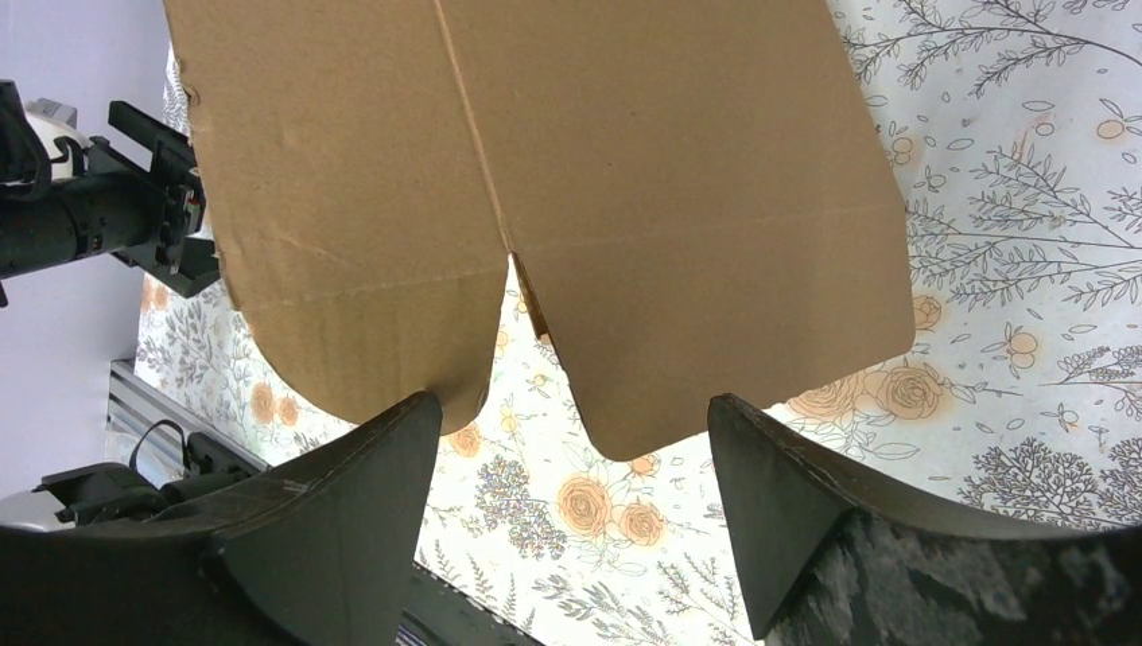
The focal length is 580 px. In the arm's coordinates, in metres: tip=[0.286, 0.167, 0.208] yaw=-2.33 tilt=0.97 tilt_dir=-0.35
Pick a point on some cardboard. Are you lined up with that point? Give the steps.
Cardboard: at (628, 141)
Spot straight below the gripper: (587, 398)
Gap right in the image ~ 0.003 m
Gap up in the image ~ 0.073 m
Image right, in the arm's axes = (cos(yaw), sin(yaw)) = (cos(-2.33), sin(-2.33)) = (-0.688, -0.725)
Image up, in the arm's axes = (-sin(yaw), cos(yaw)) = (0.725, -0.688)
Move = gap right * image right + gap up * image up = 0.003 * (-0.688, -0.725) + 0.073 * (0.725, -0.688) = (0.051, -0.052) m
Goal = tip + move = (0.286, 0.167) + (0.051, -0.052) = (0.337, 0.115) m
Length of the move = sqrt(0.051**2 + (-0.052)**2) = 0.073 m
Lined up (within 0.02 m)? 0.073 >= 0.02, so no
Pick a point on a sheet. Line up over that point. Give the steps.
Sheet: at (581, 539)
Spot straight below the gripper: (587, 398)
Gap right in the image ~ -0.117 m
Gap up in the image ~ -0.124 m
Image right, in the arm's axes = (cos(yaw), sin(yaw)) = (cos(-2.33), sin(-2.33)) = (-0.688, -0.725)
Image up, in the arm's axes = (-sin(yaw), cos(yaw)) = (0.725, -0.688)
Move = gap right * image right + gap up * image up = -0.117 * (-0.688, -0.725) + (-0.124) * (0.725, -0.688) = (-0.009, 0.170) m
Goal = tip + move = (0.286, 0.167) + (-0.009, 0.170) = (0.277, 0.337) m
Length of the move = sqrt((-0.009)**2 + 0.170**2) = 0.170 m
Lined up to begin with (within 0.02 m)? 0.170 >= 0.02, so no
